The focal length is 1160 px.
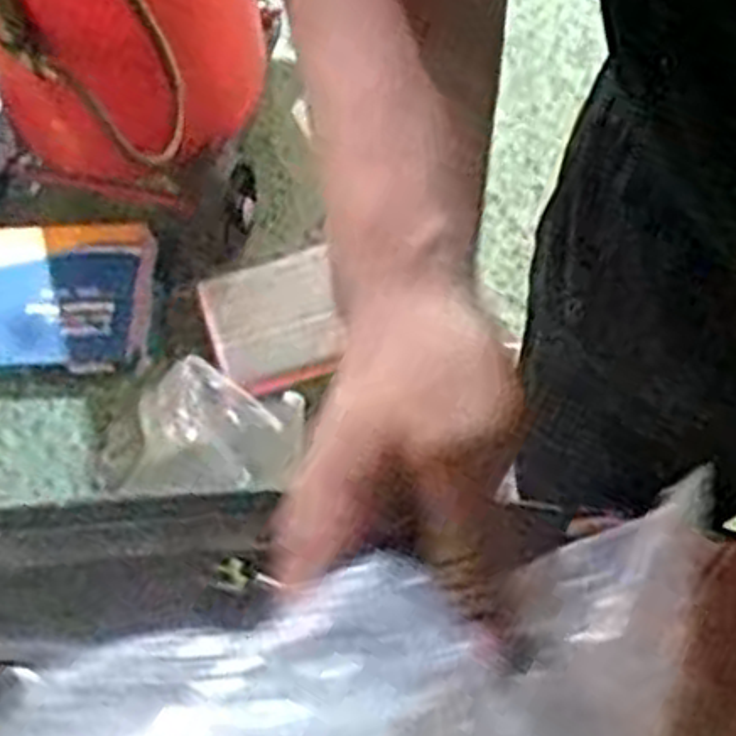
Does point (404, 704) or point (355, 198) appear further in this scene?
point (355, 198)

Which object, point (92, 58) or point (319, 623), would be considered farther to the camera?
point (92, 58)

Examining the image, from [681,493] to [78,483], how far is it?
3.906ft

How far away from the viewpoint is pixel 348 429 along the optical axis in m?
0.354

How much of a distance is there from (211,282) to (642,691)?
1233 mm

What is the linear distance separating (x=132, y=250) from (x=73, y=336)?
0.147 metres

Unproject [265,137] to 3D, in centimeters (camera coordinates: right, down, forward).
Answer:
(-14.7, -33.3, 167.0)

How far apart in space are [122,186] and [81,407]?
287 millimetres

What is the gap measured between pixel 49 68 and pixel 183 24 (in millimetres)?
166

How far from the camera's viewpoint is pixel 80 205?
1641 mm

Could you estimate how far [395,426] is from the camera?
34.0 centimetres

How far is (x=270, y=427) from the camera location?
1.434 m

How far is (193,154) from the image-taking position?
5.041ft

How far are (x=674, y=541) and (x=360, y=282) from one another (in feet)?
0.428

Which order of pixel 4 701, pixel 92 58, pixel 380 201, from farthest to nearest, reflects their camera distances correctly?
pixel 92 58
pixel 4 701
pixel 380 201

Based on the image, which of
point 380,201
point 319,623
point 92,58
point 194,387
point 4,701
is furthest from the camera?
point 194,387

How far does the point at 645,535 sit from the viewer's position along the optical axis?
1.199 ft

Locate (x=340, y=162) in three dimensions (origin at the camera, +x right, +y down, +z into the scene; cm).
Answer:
(-1.0, -7.2, 40.6)

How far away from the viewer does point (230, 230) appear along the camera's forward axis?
5.219 ft

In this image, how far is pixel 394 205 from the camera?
0.381 meters

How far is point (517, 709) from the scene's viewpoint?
32.5 centimetres

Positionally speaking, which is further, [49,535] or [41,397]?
[41,397]

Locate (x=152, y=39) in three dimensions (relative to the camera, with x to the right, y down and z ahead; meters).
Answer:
(-0.248, -0.380, 1.338)
